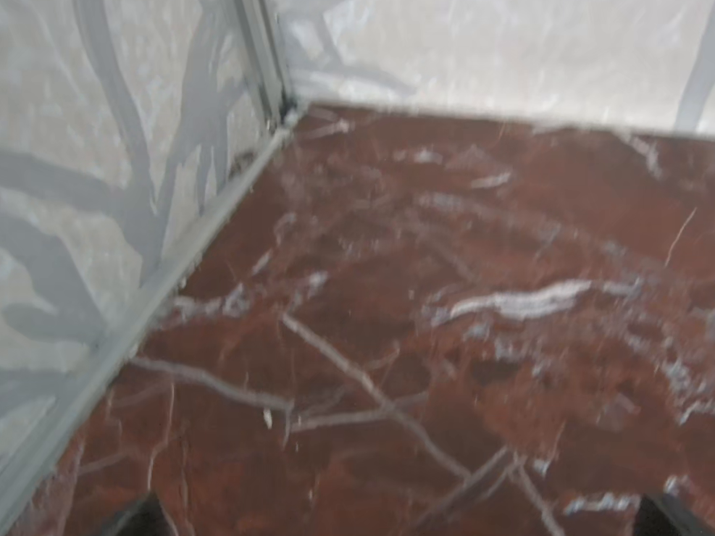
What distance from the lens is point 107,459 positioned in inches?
10.23

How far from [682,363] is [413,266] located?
15.9cm

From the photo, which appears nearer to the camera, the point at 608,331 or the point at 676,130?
the point at 608,331

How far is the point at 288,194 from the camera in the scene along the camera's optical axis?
1.242 feet

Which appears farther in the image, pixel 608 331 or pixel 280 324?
pixel 280 324

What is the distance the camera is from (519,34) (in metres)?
0.398

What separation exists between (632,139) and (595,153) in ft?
0.121

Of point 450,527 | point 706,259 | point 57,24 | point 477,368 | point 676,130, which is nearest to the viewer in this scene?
point 450,527

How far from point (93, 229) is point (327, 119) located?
8.05 inches

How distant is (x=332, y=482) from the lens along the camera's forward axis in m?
0.236

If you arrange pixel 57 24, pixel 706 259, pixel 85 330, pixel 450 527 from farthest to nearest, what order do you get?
pixel 85 330 > pixel 57 24 > pixel 706 259 > pixel 450 527

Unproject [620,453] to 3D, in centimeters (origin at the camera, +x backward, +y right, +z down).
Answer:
(-22.3, 12.4, 8.1)

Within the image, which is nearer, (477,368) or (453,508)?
(453,508)

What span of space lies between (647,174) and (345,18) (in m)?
0.289

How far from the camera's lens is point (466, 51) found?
423mm

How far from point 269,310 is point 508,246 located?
0.158m

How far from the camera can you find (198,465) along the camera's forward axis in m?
0.250

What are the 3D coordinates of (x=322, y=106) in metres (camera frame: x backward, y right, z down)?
(-0.458, -0.031, -0.142)

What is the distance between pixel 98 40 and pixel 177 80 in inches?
2.87

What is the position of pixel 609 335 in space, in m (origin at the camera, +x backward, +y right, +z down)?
(-0.263, 0.141, 0.035)

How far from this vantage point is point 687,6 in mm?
341

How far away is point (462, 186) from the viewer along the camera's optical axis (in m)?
0.360

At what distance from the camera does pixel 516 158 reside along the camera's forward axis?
37.2cm
